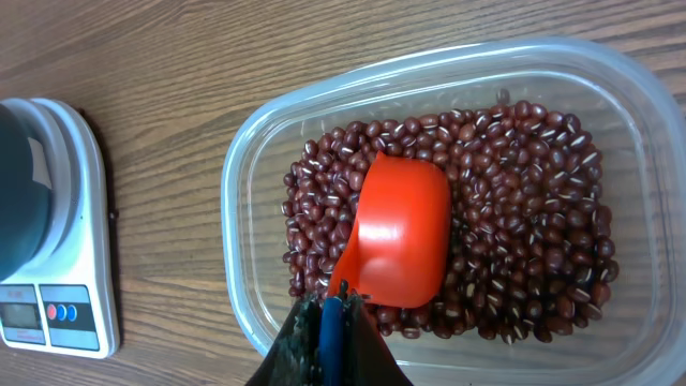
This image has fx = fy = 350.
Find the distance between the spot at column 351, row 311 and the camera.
It's about 8.3cm away.
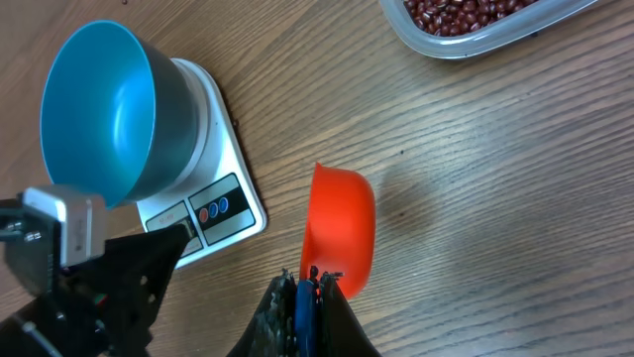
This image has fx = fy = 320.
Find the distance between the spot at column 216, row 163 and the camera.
It's about 32.0cm away.
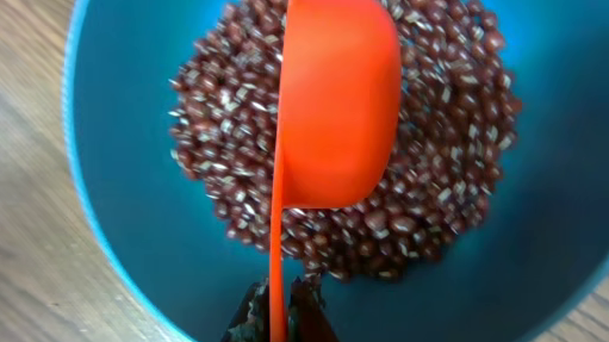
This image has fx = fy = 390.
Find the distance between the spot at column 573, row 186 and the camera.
It's about 10.5cm away.
